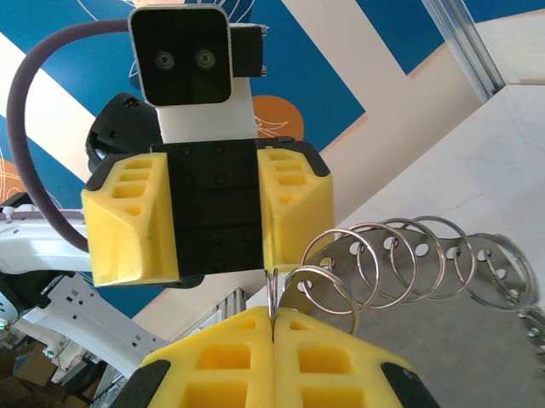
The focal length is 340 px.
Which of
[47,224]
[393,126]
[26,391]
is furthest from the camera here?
[26,391]

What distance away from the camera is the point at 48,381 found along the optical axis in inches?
96.98

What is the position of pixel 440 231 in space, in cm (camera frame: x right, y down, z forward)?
(25.7, 4.2, 50.4)

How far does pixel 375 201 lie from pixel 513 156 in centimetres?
24.7

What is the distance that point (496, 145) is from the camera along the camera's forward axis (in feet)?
1.814

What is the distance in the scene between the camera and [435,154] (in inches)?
25.83

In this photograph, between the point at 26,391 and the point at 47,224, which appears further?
the point at 26,391

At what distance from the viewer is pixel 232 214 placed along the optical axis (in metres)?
0.170

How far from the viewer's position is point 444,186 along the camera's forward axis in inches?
22.50

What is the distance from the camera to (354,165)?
0.745m

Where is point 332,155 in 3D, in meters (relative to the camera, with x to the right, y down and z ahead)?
(0.135, -0.105, 0.733)

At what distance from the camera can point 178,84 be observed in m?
0.158

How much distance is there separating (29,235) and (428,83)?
741mm

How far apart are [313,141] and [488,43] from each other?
1.258ft

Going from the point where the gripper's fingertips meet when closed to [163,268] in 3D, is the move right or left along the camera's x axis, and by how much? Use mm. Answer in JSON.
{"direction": "left", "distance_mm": 37}

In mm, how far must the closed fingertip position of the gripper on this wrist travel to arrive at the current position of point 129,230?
49

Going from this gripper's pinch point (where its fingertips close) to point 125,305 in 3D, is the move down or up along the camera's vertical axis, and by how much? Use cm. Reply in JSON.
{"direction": "down", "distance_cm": 21.6}

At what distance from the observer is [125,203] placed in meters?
0.105

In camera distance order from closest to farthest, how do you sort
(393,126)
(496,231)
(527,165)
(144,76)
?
(144,76) < (496,231) < (527,165) < (393,126)

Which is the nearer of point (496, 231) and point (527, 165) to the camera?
point (496, 231)

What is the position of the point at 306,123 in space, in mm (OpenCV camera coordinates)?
(74, -168, 701)

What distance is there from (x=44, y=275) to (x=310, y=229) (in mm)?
412

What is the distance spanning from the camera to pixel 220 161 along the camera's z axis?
0.542 feet

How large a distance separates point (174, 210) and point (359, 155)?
63.3 cm

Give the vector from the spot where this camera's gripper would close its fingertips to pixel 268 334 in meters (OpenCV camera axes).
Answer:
(-0.002, -0.005, -0.020)

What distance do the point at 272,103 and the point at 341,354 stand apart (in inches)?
25.71

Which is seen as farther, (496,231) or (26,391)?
(26,391)
